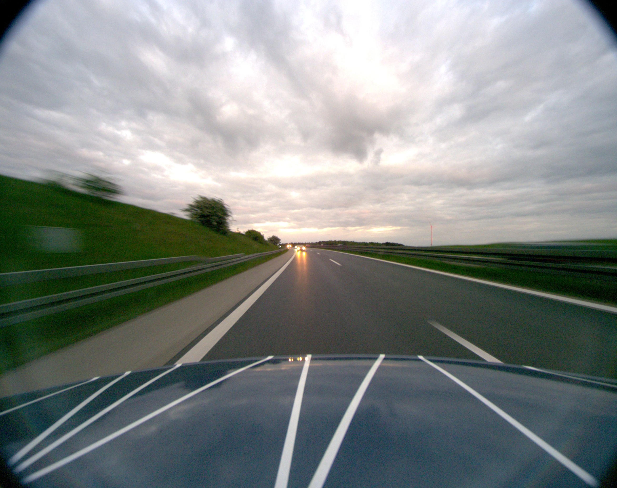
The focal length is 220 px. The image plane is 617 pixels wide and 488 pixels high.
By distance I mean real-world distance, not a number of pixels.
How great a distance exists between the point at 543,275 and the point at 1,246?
1664 centimetres

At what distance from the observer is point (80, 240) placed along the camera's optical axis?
381 inches

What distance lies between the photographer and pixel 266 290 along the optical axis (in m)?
7.97

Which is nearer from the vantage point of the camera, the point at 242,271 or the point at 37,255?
the point at 37,255

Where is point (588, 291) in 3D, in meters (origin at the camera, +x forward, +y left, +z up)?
(6.40, -8.25, -1.33)

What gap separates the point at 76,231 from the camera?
1024 cm

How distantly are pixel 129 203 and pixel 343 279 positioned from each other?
22.7 m

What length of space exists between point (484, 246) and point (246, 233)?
44.0 metres

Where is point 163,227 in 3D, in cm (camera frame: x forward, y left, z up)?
(1905, 1283, 166)

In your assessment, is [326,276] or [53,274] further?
[326,276]

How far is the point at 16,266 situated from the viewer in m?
6.37

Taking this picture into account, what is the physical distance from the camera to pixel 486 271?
9.15 meters

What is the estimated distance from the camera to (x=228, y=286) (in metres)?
8.90

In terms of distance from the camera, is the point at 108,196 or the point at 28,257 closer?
the point at 28,257

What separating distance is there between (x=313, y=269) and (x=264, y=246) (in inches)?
1470

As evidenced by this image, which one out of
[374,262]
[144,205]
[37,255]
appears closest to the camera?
[37,255]

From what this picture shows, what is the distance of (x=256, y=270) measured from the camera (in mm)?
14259

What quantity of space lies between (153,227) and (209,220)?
15.2 meters

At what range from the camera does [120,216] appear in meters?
16.2

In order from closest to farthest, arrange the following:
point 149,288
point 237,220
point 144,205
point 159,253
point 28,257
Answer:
point 149,288 → point 28,257 → point 159,253 → point 144,205 → point 237,220

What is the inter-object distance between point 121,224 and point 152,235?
1802 mm

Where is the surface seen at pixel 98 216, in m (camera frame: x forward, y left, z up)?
(13.44, 13.07, 1.88)

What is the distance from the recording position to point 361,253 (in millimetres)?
29399
